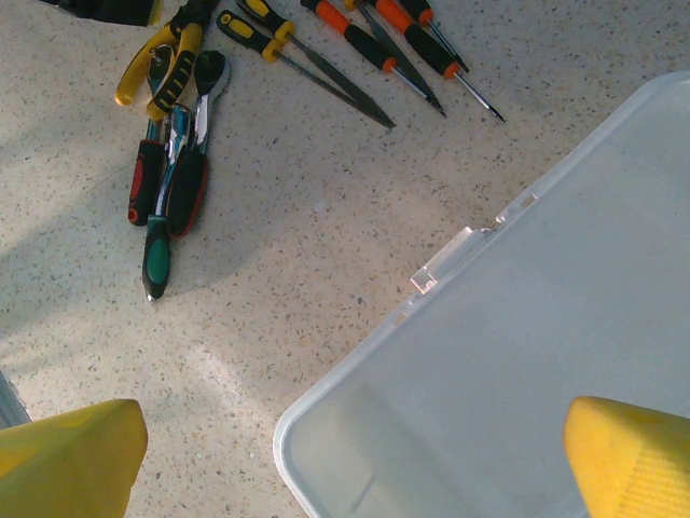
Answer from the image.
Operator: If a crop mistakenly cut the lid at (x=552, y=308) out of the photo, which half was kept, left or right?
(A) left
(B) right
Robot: A
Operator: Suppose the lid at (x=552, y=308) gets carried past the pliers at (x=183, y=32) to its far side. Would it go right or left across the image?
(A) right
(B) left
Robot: B
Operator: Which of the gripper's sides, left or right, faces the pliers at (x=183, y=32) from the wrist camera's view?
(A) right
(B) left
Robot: B
